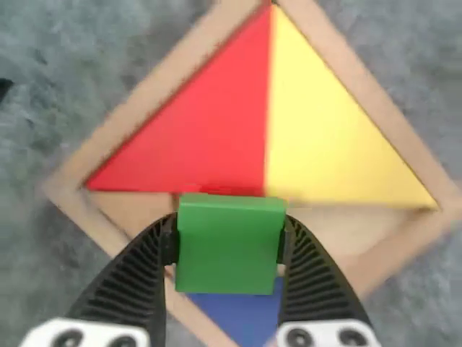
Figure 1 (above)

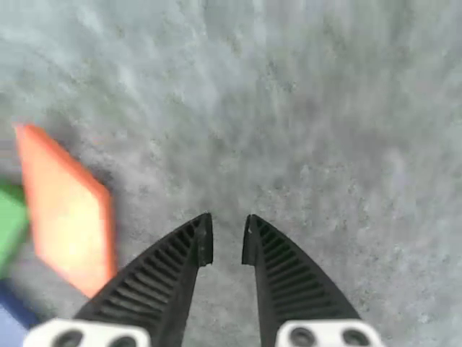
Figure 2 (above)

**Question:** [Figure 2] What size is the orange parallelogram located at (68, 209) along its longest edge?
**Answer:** Around 5.6 cm long.

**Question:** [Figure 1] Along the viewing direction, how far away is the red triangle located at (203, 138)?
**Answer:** Estimated at 12.5 cm.

